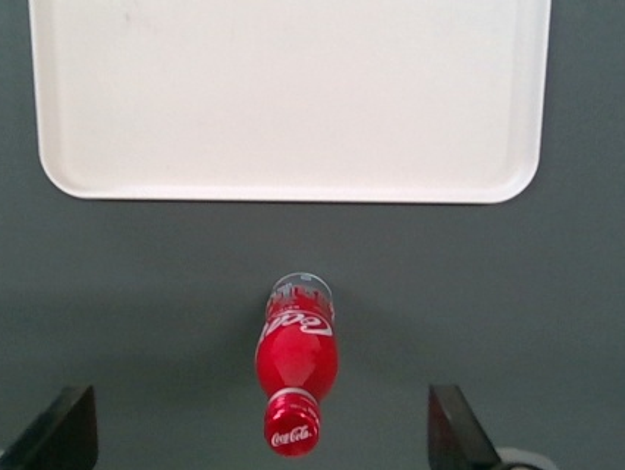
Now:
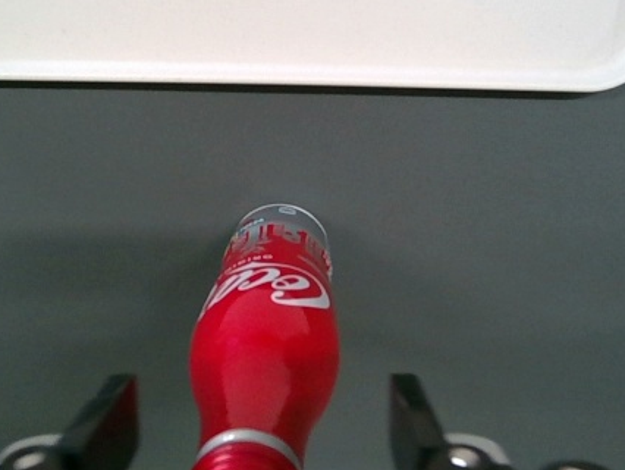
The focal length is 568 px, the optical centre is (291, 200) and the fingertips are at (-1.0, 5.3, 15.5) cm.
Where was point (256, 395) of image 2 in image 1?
[295, 373]
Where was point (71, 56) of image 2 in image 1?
[172, 183]
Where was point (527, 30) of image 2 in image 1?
[451, 165]
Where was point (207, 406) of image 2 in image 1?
[270, 381]
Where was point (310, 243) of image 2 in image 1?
[320, 298]
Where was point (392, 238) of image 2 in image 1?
[373, 294]
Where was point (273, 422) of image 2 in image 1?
[303, 386]
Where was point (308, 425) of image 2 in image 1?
[322, 393]
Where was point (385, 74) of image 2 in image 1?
[365, 192]
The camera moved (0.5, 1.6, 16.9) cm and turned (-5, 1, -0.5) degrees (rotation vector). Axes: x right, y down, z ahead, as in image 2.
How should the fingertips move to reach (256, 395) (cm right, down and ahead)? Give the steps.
Same point in image 1: (295, 373)
Lens distortion: small
With the camera's turn undone = (295, 373) rotated by (5, -1, 0.5) degrees = (284, 320)
Shift in y = 320 − 395 = -75 px
Pixels from centre = 320 − 200 = 120 px
Depth = (focal length × move down − pixels from centre × move ahead) ÷ shift = (568 × 1.6 − 120 × 16.9) ÷ (-75) = (908.8 − 2028) ÷ (-75) = -1119.2 ÷ (-75) = 14.9 cm
Right of the camera = (x − centre x) × depth ÷ focal length = (256 − 291) × 14.9 ÷ 568 = -0.9 cm
Down from the camera = (y − centre y) × depth ÷ focal length = (395 − 200) × 14.9 ÷ 568 = 5.1 cm
From the fingertips = (right, down, depth) − fingertips = (-0.9, 5.1, 14.9) − (-1.0, 5.3, 15.5) = (0.1, -0.2, -0.6) cm
Is that point where the fingertips would close? yes
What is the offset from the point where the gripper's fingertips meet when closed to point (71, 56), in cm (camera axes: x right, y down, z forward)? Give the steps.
Same point in image 1: (172, 183)
Lens distortion: small
With the camera's turn undone = (172, 183) rotated by (5, -1, 0.5) degrees = (161, 132)
Shift in x = 161 − 71 = 90 px
Pixels from centre = 161 − 291 = -130 px
Depth = (focal length × move right − pixels from centre × move ahead) ÷ shift = (568 × 0.5 − (-130) × 16.9) ÷ 90 = (284 − (-2197)) ÷ 90 = 2481 ÷ 90 = 27.6 cm
Right of the camera ≈ -10.8 cm
Down from the camera ≈ -7.1 cm
From the fingertips = (right, down, depth) − fingertips = (-10.8, -7.1, 27.6) − (-1.0, 5.3, 15.5) = (-9.8, -12.4, 12.1) cm
Is that point where the fingertips would close? no
